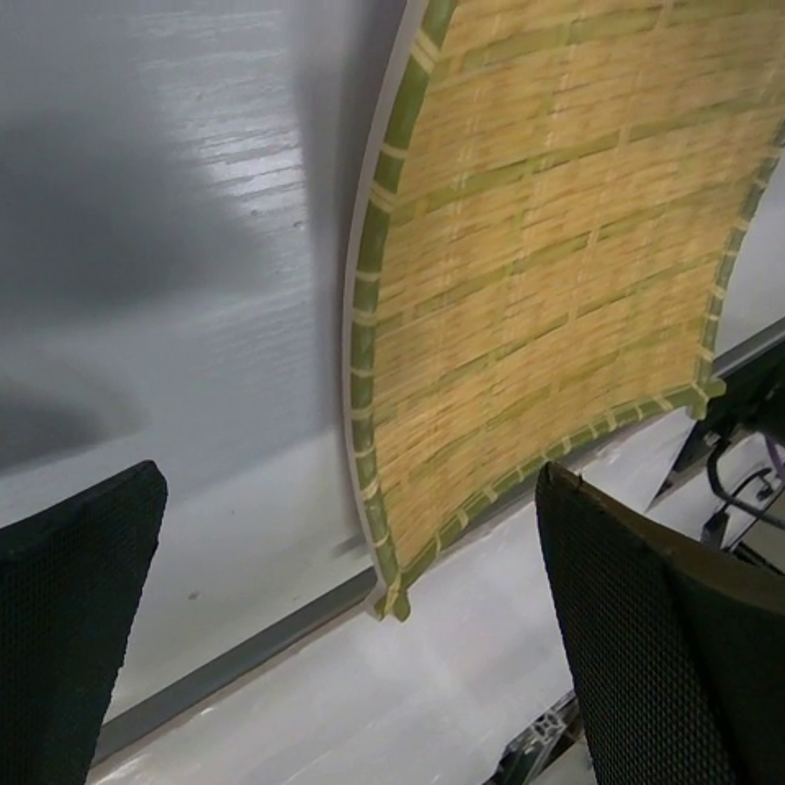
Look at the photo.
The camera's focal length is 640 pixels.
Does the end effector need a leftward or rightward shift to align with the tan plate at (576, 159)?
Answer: Right
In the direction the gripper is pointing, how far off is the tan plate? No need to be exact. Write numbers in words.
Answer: Four inches
